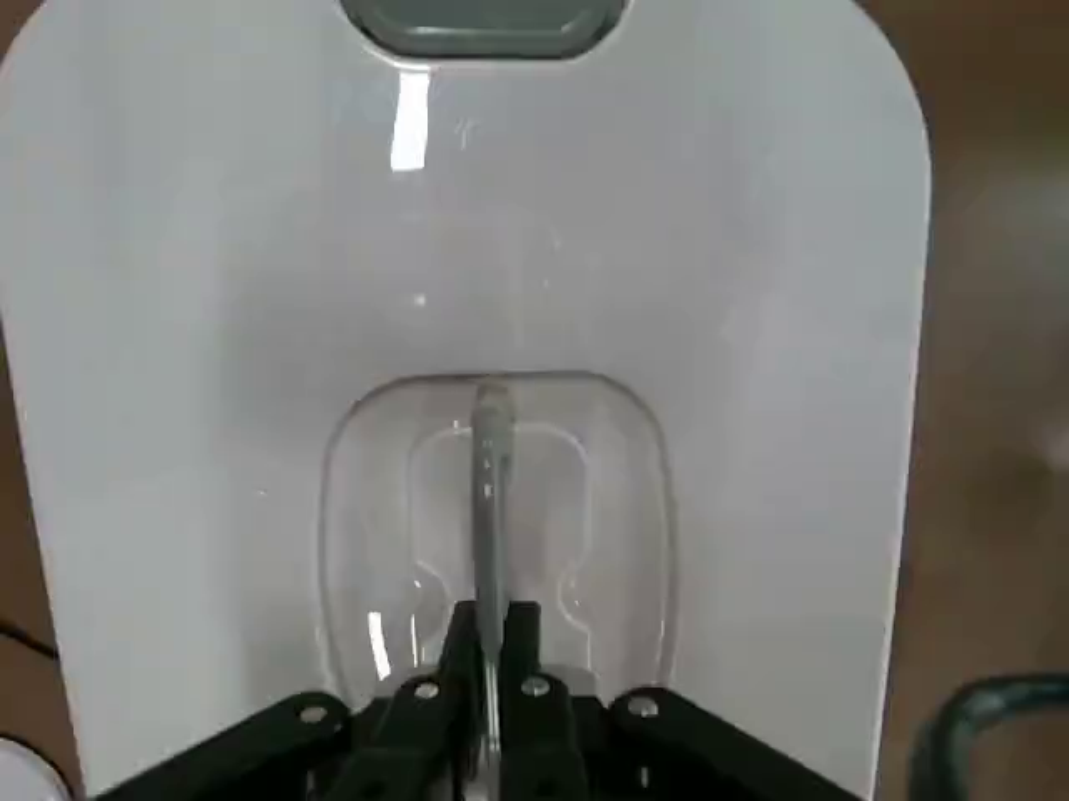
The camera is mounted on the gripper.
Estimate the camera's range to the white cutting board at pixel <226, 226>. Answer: 14.7 centimetres
